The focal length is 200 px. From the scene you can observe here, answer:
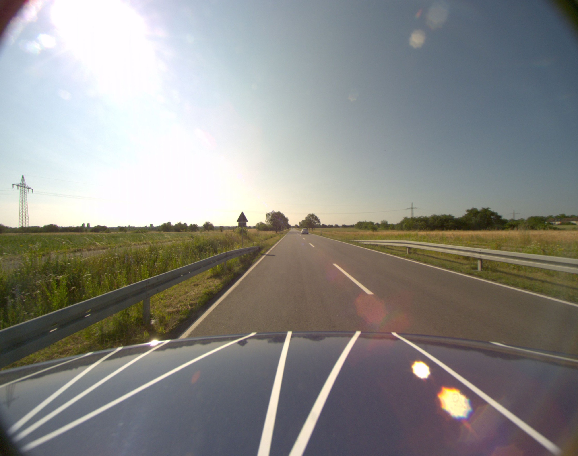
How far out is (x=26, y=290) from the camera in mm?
4082

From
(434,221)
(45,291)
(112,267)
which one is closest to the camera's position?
(45,291)

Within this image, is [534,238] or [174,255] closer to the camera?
[174,255]

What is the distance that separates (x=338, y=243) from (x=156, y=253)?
15.7 metres

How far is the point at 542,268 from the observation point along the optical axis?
475 cm

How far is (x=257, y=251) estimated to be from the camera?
13387 mm

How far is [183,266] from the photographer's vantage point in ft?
26.4

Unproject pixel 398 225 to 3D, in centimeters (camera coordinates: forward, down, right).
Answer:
(7688, -194, 4100)

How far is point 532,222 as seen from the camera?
71.7 m

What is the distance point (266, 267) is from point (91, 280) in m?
5.47

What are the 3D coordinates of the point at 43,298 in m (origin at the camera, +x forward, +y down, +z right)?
(4.03, 1.35, -4.90)

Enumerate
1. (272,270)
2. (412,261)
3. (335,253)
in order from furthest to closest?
(335,253) > (412,261) > (272,270)

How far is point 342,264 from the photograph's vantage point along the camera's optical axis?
8962 mm

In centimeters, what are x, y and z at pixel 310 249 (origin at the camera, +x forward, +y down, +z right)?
(1506, 145, 155)

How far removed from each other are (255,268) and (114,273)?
15.2 feet

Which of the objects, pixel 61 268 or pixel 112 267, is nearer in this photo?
pixel 61 268

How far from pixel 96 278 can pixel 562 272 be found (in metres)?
11.1

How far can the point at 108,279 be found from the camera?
206 inches

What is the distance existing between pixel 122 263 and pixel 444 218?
88.4 meters

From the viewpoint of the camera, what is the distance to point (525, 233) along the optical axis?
12.0m

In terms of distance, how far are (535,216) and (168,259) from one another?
11093cm

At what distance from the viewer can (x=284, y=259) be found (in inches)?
433

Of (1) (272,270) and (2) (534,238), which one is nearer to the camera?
(1) (272,270)
